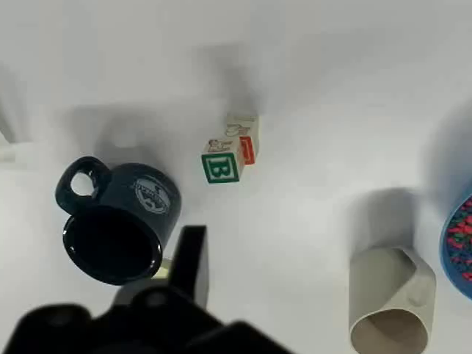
Question: Please work out how wide the cup at pixel column 121, row 222 is. (in cm) Use a full sentence.
Answer: The true width of the cup at pixel column 121, row 222 is 12.5 centimetres.

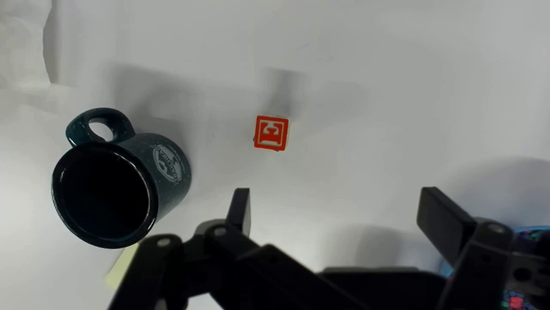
Question: Please work out how wide the red-edged block is. (in cm) Use a full sentence.
Answer: The true width of the red-edged block is 2.8 centimetres.

